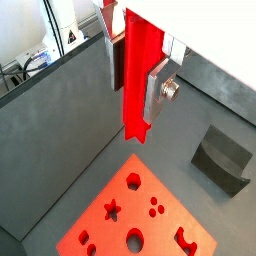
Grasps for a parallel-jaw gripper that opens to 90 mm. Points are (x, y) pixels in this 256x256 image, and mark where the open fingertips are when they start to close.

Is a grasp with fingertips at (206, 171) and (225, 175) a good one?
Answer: No

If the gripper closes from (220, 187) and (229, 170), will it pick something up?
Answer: Yes

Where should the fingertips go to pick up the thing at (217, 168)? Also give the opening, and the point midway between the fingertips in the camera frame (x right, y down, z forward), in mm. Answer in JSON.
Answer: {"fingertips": [[218, 160], [223, 192]], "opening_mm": 67, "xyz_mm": [245, 90, 398]}

